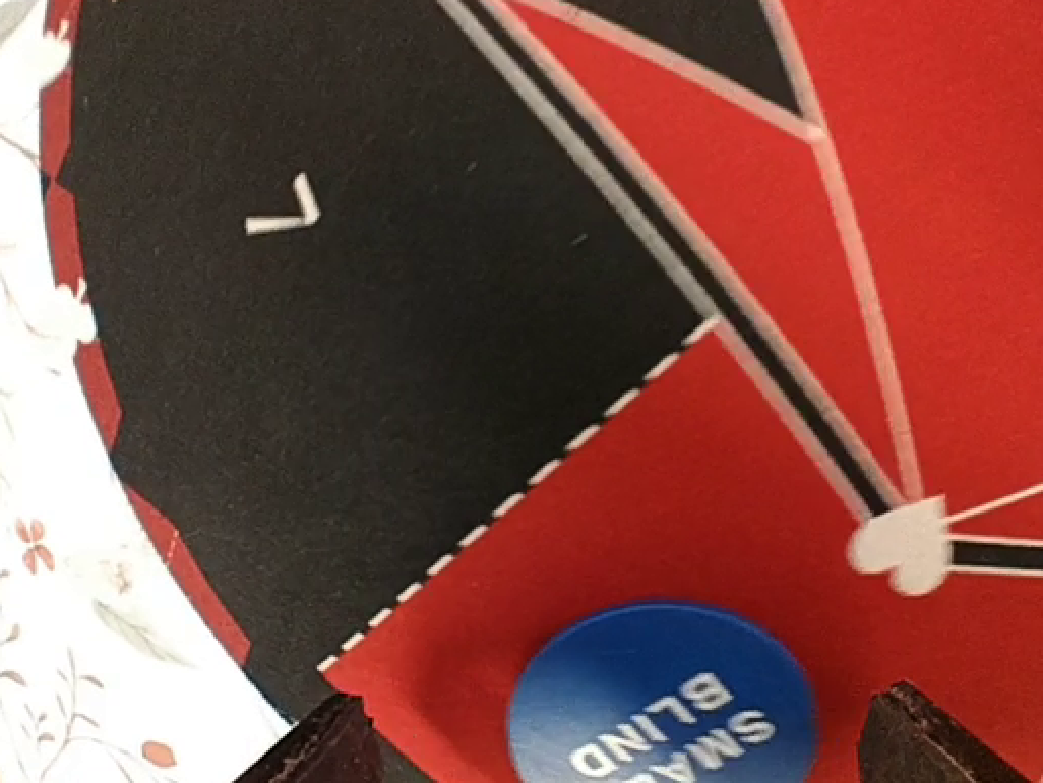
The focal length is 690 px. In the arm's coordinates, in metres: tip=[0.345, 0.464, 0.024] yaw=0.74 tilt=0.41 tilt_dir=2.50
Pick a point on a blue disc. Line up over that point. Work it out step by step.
Blue disc: at (663, 735)
Where the gripper would land: (622, 715)
Gap right in the picture ≈ 0.007 m
Gap up in the picture ≈ -0.003 m
Picture right, in the arm's axes = (cos(yaw), sin(yaw)) = (cos(0.74), sin(0.74)) = (0.738, 0.674)
Picture up, in the arm's axes = (-sin(yaw), cos(yaw)) = (-0.674, 0.738)
Move = gap right × picture right + gap up × picture up = 0.007 × (0.738, 0.674) + (-0.003) × (-0.674, 0.738) = (0.007, 0.003) m
Goal = tip + move = (0.345, 0.464) + (0.007, 0.003) = (0.352, 0.467) m
Length of the move = √(0.007² + 0.003²) = 0.008 m
Lined up to begin with (within 0.02 m)? 0.008 < 0.02, so yes
